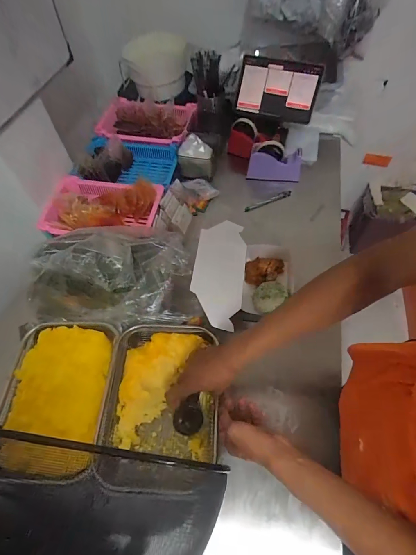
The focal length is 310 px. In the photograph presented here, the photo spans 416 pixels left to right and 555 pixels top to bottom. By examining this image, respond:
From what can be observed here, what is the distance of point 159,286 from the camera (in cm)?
67.0

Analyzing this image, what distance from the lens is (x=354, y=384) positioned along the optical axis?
1.564 ft

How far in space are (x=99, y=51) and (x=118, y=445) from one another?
1.061 m

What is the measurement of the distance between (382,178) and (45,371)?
1617mm

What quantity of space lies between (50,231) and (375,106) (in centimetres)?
127.3

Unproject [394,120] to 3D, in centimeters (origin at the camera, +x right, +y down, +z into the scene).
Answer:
(77.2, -64.9, 127.3)

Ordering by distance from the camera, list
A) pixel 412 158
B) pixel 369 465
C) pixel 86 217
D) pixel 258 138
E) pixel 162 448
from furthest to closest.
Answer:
1. pixel 412 158
2. pixel 258 138
3. pixel 86 217
4. pixel 162 448
5. pixel 369 465

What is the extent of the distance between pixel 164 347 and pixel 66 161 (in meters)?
0.578

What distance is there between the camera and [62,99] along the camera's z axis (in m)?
0.903

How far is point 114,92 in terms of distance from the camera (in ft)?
3.386

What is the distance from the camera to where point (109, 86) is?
3.364 ft

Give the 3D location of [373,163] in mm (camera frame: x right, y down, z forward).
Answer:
(777, -535, 1450)

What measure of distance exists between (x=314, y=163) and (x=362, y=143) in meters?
0.534

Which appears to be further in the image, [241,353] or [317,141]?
[317,141]

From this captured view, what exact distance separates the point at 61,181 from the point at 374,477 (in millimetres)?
902

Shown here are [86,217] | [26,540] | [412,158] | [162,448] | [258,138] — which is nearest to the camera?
[26,540]

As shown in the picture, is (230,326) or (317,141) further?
(317,141)

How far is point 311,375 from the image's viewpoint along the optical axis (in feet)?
2.976

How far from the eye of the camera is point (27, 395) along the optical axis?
1.930ft

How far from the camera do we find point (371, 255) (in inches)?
16.57

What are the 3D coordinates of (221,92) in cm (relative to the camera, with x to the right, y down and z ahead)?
(4.4, -61.5, 102.5)

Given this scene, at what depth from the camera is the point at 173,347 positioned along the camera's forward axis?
0.649 m

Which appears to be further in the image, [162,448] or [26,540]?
[162,448]
